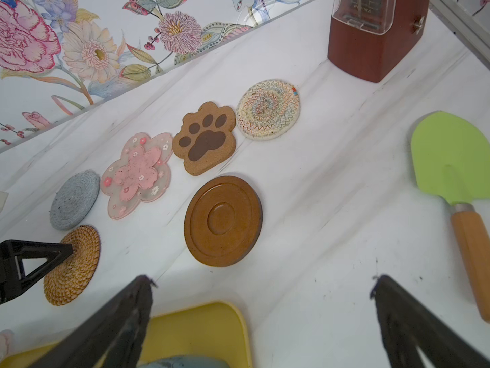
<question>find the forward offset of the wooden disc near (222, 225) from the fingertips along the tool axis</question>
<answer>Approximately 0.166 m</answer>
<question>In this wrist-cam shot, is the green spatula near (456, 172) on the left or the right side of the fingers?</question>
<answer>Right</answer>
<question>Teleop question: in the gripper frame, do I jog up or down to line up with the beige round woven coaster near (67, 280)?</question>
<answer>Down</answer>
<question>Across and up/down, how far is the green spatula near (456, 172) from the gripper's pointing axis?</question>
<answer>Right: 0.205 m; down: 0.029 m</answer>
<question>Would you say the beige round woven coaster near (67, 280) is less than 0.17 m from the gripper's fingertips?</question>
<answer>Nope</answer>
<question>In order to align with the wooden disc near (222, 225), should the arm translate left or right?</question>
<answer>Left</answer>
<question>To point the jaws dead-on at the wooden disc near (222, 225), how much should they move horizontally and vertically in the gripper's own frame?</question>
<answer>Left: 0.046 m; down: 0.117 m</answer>
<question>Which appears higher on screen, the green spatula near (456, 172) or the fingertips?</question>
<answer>The green spatula near (456, 172)</answer>
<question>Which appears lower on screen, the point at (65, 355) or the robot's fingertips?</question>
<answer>The point at (65, 355)</answer>
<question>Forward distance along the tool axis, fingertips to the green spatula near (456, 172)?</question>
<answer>Approximately 0.139 m</answer>
